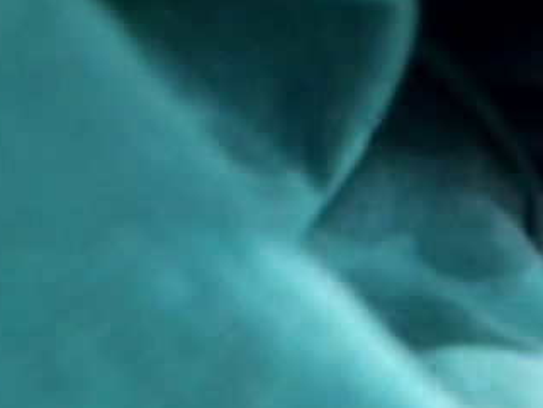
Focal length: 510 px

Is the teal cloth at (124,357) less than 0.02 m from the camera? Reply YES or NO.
NO.
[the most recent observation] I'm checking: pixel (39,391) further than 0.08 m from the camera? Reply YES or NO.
NO.
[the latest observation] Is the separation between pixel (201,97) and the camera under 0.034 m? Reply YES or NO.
NO.
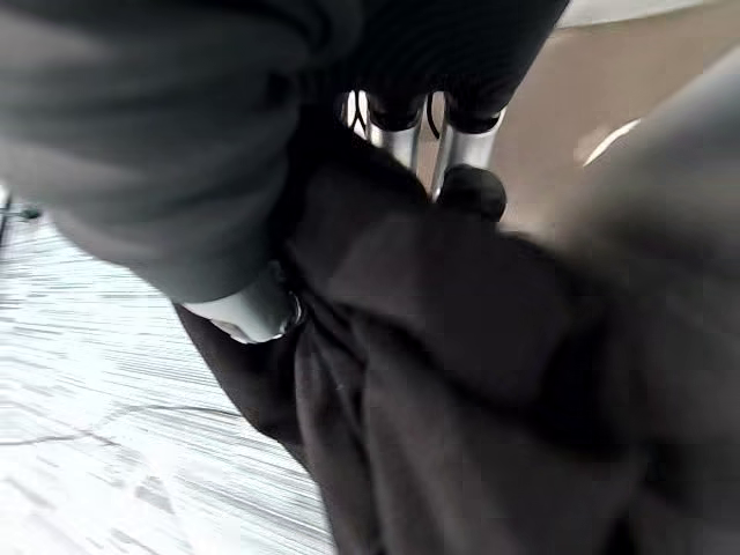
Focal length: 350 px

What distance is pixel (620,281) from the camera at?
0.075 m.
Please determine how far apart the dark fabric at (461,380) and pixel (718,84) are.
0.107 m.
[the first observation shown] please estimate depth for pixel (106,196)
0.055 m.
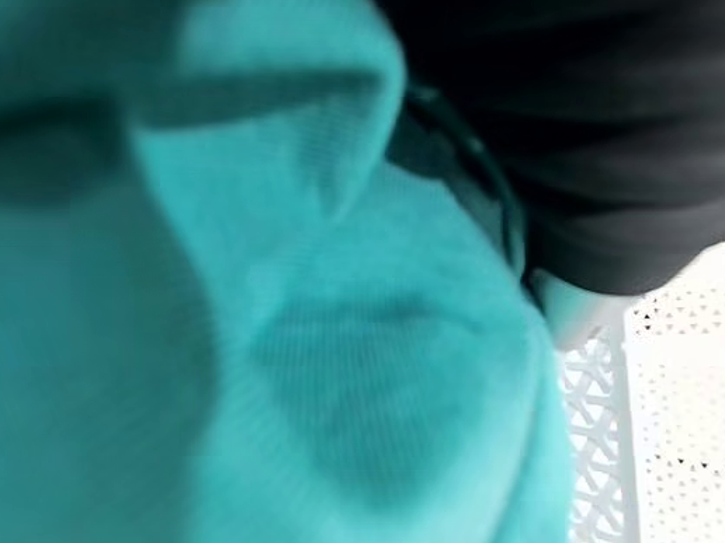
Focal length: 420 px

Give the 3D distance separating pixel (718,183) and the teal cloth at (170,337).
0.095 m.
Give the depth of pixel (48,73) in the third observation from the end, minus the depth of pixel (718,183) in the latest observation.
-0.023 m.
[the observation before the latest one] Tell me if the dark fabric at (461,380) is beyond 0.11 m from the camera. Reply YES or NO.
NO.
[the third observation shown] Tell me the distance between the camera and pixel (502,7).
0.064 m.
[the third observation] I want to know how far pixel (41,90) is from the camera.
0.049 m.
